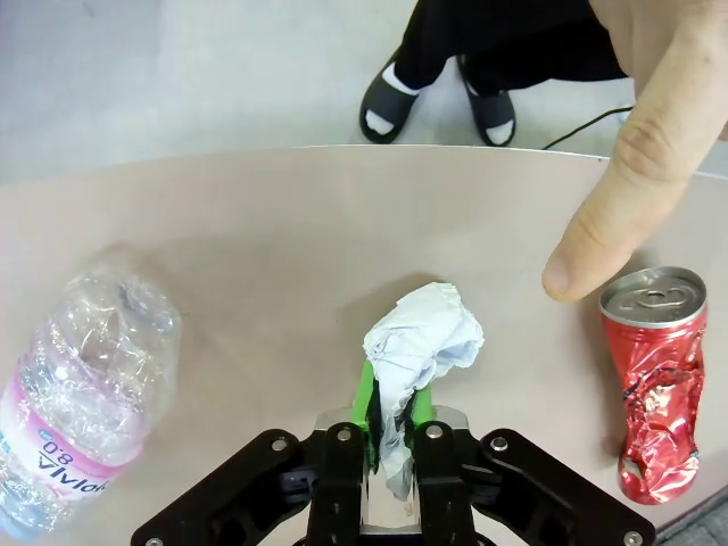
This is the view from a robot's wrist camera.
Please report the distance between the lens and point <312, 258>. about 15.0 cm
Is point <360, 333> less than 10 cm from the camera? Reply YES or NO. NO
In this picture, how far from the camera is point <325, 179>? about 14.4 cm
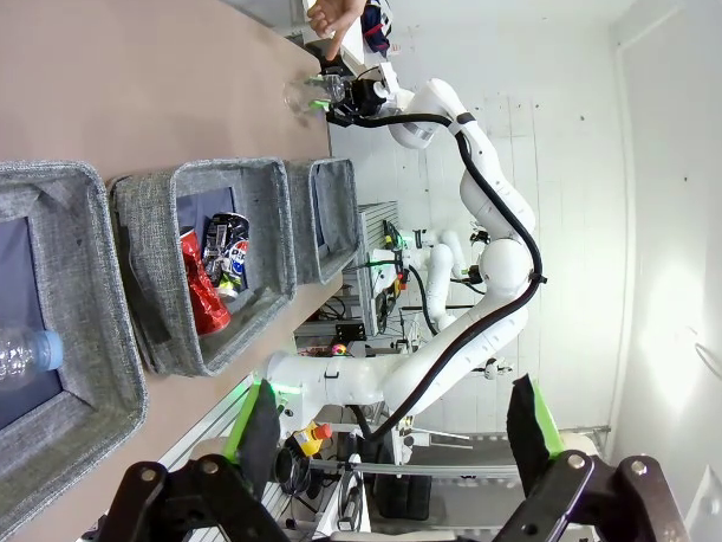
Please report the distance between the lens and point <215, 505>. about 8.6 cm
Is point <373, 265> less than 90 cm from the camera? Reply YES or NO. NO
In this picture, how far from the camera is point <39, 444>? about 26.6 cm
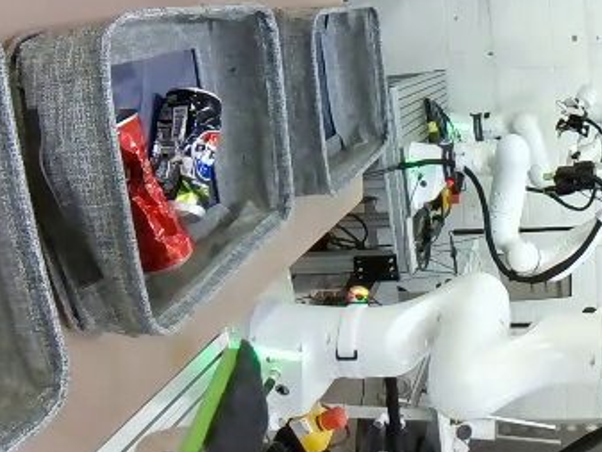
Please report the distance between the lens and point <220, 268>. about 54.1 cm
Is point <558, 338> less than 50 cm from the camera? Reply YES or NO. NO
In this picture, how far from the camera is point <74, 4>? about 46.8 cm
